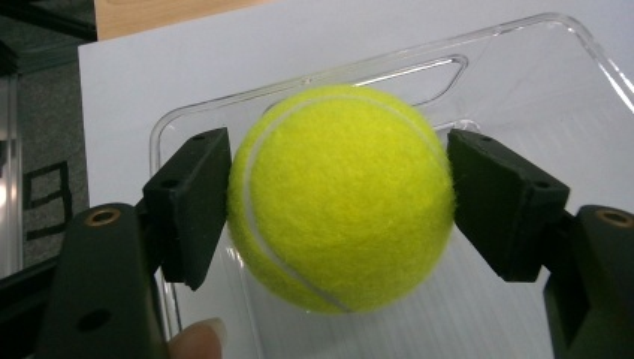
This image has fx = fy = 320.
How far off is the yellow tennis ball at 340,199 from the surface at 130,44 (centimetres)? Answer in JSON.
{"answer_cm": 20.8}

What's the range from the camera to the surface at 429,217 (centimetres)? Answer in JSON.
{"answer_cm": 9.0}

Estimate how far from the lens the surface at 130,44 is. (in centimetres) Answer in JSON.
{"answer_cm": 21.5}

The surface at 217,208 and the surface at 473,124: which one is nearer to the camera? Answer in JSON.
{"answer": "surface at 217,208"}

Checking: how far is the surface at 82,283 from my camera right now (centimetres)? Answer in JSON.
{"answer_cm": 5.6}

